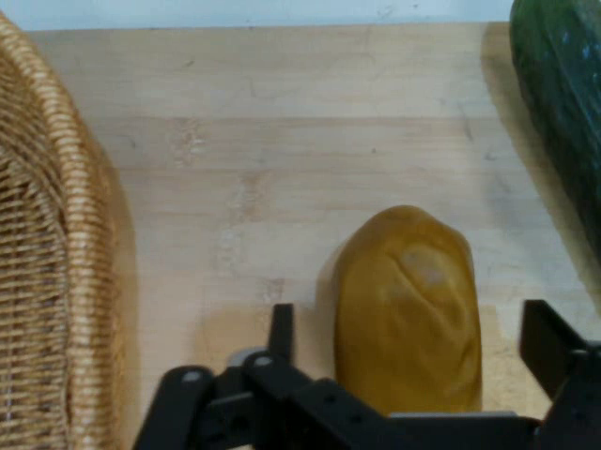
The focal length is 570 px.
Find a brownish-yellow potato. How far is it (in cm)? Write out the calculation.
Location: (408, 321)
Opposite edges: (337, 312), (477, 307)
Apparent size = √((477 − 337)² + (312 − 307)²) = 140 px
Physical size ≈ 4.5 cm
Distance from the camera = focal length × physical size ÷ apparent size = 570 × 4.5 ÷ 140 = 18.3 cm
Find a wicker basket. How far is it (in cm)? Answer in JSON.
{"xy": [57, 288], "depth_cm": 24.2}
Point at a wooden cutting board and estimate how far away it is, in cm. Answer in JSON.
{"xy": [257, 142], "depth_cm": 25.7}
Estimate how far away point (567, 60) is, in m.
0.21
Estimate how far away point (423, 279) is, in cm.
18.1
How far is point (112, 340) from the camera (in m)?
0.17
